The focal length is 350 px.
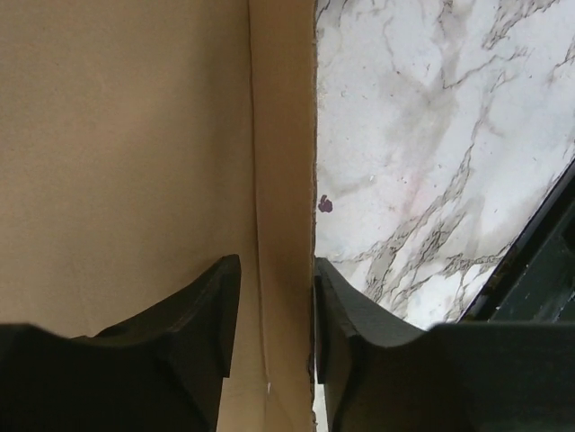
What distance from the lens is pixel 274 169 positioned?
14.2 centimetres

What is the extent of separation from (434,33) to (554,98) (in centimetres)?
10.3

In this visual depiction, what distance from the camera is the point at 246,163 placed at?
0.158m

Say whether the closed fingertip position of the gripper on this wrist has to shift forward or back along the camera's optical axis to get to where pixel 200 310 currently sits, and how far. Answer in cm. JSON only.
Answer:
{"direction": "back", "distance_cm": 5.4}

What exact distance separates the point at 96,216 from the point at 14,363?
0.386 ft

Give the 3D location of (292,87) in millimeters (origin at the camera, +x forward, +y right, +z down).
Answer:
(120, 1, -45)

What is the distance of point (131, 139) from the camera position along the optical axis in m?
0.139

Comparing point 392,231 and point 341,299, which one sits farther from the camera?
point 392,231

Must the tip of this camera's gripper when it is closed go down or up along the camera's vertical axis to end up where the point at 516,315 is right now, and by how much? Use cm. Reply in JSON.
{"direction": "down", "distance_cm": 5.3}

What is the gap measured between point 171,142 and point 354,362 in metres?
0.114

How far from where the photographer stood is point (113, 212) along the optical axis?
0.473 feet

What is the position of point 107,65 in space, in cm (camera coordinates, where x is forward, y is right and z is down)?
(12.9, -6.8, -5.7)

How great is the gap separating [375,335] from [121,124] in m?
0.122

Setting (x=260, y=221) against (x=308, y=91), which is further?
(x=260, y=221)

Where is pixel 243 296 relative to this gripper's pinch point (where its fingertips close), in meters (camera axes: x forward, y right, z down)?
(0.027, -0.017, 0.019)

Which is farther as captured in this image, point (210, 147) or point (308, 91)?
point (210, 147)

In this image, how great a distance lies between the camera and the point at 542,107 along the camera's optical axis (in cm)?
21.5

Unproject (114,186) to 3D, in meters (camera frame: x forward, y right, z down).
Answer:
(0.142, -0.071, -0.014)

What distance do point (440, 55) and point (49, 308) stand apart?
0.715 ft

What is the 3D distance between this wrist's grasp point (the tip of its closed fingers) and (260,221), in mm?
24

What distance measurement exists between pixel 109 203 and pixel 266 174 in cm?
6.5

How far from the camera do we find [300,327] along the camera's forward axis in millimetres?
141

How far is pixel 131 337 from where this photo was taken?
0.220 feet

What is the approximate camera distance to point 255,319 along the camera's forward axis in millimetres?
182

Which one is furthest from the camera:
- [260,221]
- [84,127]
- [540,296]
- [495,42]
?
[540,296]

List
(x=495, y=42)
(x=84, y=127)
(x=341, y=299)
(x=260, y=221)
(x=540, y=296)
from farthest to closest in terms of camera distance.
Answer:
(x=540, y=296) → (x=495, y=42) → (x=260, y=221) → (x=84, y=127) → (x=341, y=299)

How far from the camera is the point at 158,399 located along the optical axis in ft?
0.220
